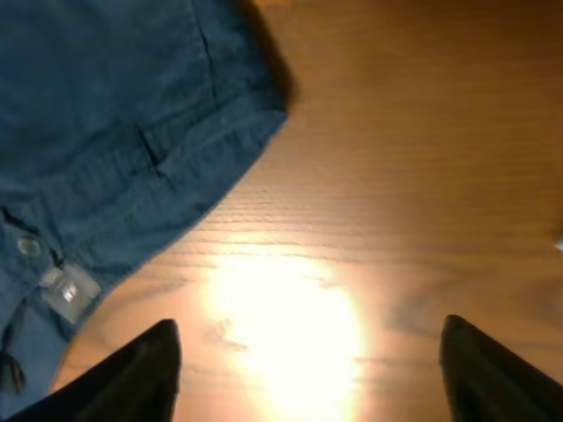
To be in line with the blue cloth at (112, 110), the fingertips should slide 13 centimeters to the left.
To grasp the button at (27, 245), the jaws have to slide left.
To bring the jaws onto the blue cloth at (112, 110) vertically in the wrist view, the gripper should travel 3 centimeters up.
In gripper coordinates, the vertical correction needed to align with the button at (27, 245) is 7 centimeters down.
